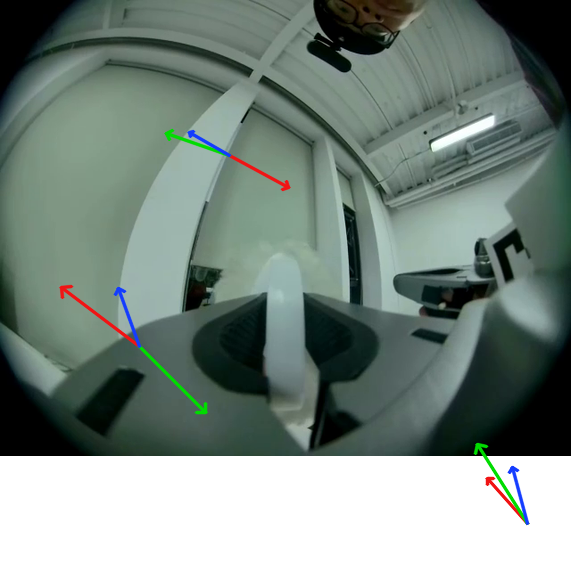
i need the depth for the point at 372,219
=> around 1.51 m
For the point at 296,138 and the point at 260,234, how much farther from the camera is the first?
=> around 0.54 m
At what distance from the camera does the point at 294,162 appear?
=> around 1.12 m
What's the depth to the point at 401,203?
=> around 2.26 m
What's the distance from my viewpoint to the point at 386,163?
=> around 1.87 m
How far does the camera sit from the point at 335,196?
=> around 1.01 m
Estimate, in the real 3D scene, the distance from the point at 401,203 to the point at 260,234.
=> around 3.02 m
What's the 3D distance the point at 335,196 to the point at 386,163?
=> around 1.80 m
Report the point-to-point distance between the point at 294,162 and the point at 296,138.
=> around 0.42 m
